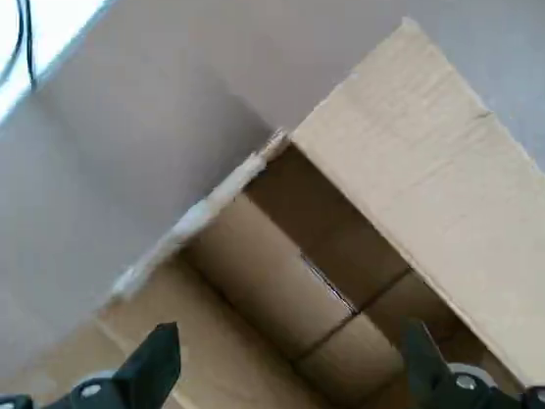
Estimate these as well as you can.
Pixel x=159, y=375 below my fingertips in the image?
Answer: Yes.
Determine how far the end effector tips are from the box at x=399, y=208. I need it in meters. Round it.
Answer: About 0.16 meters.
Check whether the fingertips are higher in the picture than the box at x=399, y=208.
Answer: No.
